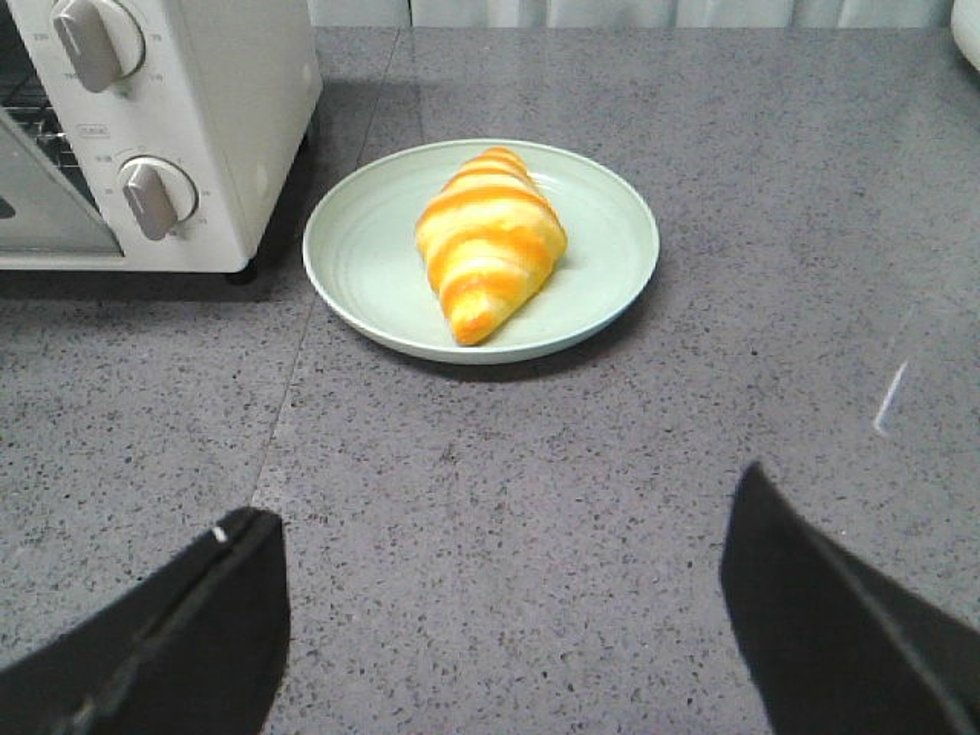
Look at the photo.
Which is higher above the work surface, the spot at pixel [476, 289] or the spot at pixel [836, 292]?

It's the spot at pixel [476, 289].

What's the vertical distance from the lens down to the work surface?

The camera is at 27.8 cm.

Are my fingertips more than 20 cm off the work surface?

no

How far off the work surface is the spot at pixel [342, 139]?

It's 0.0 cm up.

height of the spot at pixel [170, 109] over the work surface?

Its height is 12.1 cm.

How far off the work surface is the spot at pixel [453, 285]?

Its height is 3.0 cm.

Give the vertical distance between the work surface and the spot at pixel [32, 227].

Its height is 5.6 cm.

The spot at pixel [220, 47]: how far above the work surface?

Its height is 13.0 cm.

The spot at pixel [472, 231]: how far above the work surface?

Its height is 4.5 cm.

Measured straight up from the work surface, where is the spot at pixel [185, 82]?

It's 13.2 cm up.

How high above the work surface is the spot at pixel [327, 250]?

It's 1.7 cm up.

